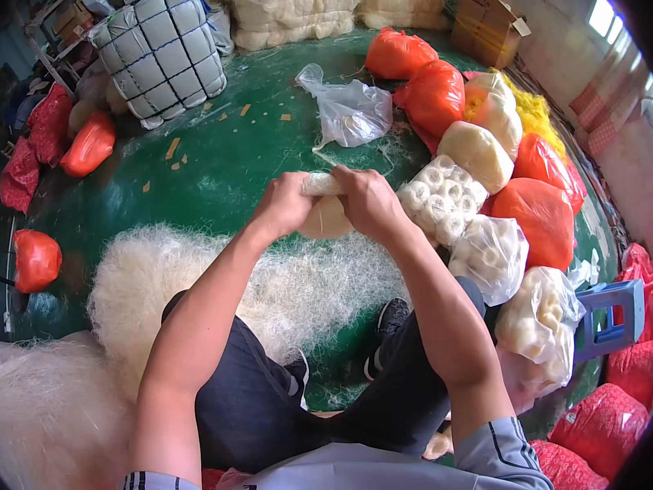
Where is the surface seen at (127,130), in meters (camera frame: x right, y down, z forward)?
(-1.266, -0.750, 1.104)

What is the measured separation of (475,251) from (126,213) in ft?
5.04

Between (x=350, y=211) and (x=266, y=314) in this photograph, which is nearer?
(x=350, y=211)

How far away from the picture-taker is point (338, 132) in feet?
3.30

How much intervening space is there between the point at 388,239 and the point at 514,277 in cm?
63.2

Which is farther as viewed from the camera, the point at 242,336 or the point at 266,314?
the point at 266,314

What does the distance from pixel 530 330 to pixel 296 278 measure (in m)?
0.84

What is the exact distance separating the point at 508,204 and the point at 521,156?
11.24 inches

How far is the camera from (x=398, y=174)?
1027mm

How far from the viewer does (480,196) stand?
80.7 cm

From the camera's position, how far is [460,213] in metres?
0.78

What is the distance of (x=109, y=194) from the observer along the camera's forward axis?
3.206 ft

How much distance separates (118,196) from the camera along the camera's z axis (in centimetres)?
97.5

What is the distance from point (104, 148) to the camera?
99.7 cm

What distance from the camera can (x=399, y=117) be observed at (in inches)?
44.86

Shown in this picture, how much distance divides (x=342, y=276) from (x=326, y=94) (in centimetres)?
91.5

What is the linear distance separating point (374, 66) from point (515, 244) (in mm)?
1246

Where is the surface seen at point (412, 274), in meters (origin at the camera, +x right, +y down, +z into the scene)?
(0.110, 0.038, 0.309)

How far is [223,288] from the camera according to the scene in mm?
275

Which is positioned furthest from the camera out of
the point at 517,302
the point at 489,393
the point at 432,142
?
the point at 432,142

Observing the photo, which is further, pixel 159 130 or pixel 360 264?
pixel 159 130

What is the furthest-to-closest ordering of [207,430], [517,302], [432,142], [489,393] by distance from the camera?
[432,142] → [517,302] → [207,430] → [489,393]

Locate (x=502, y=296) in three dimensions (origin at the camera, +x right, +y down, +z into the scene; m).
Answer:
(0.573, 0.164, 0.653)
